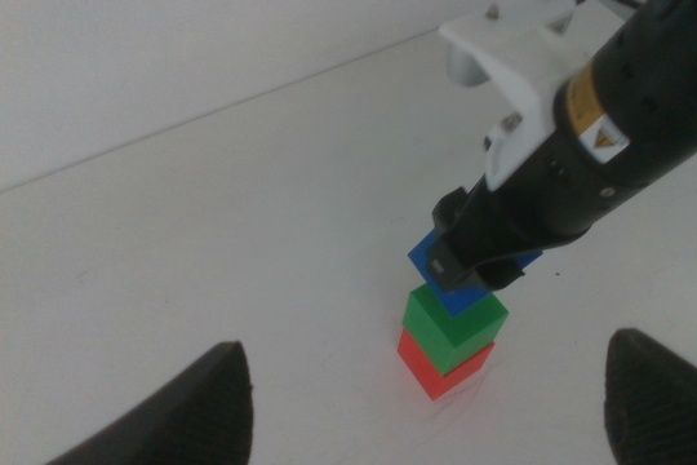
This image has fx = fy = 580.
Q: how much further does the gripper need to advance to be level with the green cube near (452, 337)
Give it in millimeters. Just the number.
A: 234
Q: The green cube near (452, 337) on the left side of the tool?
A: no
